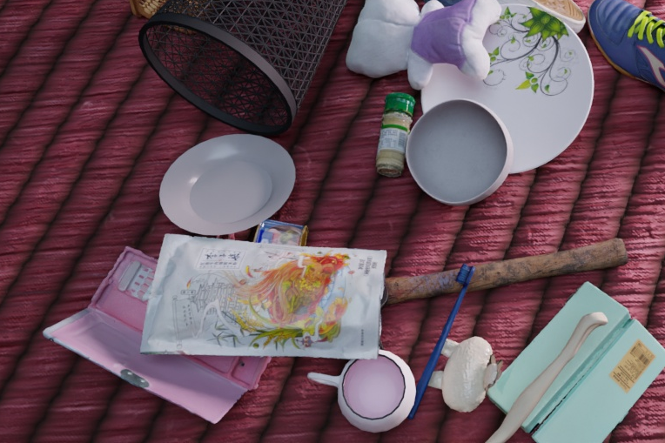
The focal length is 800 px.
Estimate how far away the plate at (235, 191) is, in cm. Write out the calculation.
Opposite edges: (159, 186), (294, 185)
Actual size: about 17.2 cm
Apparent size = sqrt((294 - 159)^2 + (186 - 185)^2) = 135 px
Distance from the camera = focal length * actual size / apparent size = 800 * 17.2 / 135 = 101.9 cm
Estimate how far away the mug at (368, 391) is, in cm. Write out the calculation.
Opposite edges: (308, 374), (415, 397)
Actual size: about 12.5 cm
Apparent size = sqrt((415 - 308)^2 + (397 - 374)^2) = 109 px
Distance from the camera = focal length * actual size / apparent size = 800 * 12.5 / 109 = 91.7 cm
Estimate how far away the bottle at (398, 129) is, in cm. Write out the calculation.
Opposite edges: (401, 92), (387, 177)
Actual size: about 11.4 cm
Apparent size = sqrt((401 - 387)^2 + (177 - 92)^2) = 86 px
Distance from the camera = focal length * actual size / apparent size = 800 * 11.4 / 86 = 106.0 cm
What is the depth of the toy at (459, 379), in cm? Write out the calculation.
Opposite edges: (480, 336), (451, 409)
Actual size: about 9.0 cm
Apparent size = sqrt((480 - 451)^2 + (409 - 336)^2) = 79 px
Distance from the camera = focal length * actual size / apparent size = 800 * 9.0 / 79 = 91.1 cm
